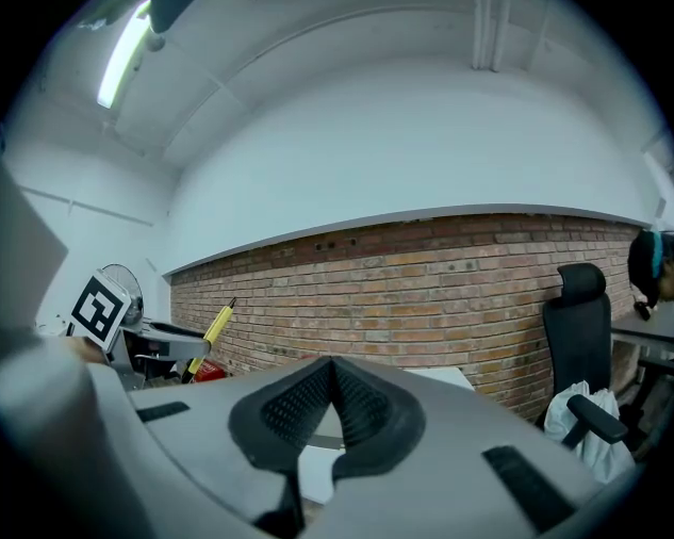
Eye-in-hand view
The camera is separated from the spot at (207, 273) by 1234 mm.
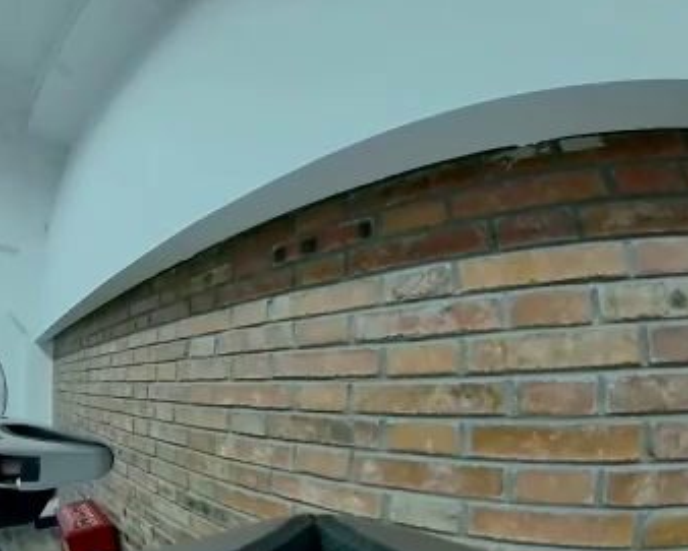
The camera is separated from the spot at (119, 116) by 1167 mm.
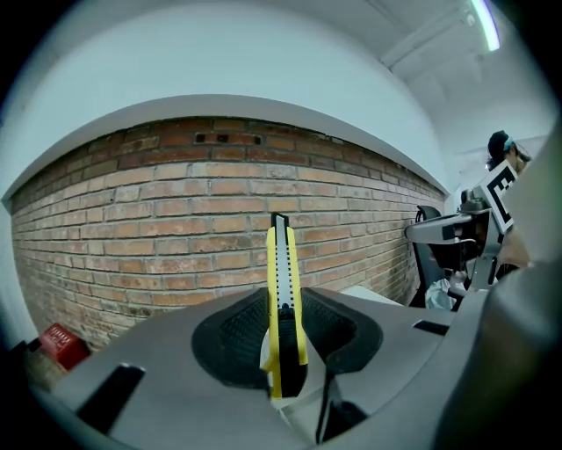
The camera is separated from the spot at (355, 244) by 546 mm.
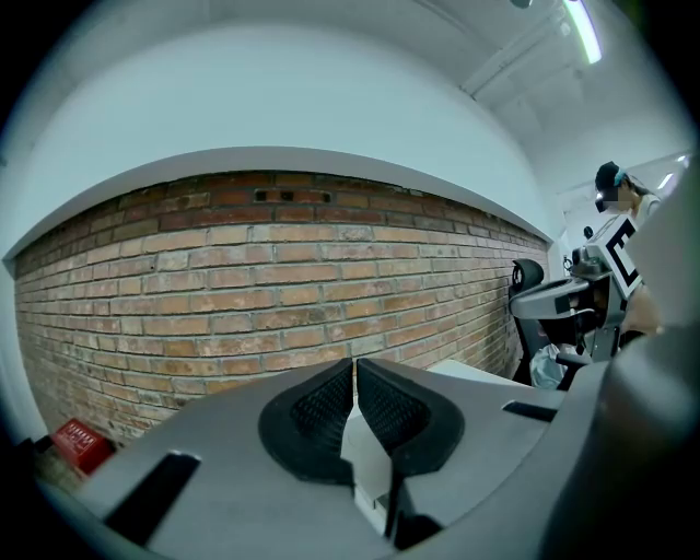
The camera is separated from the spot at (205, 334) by 330 mm.
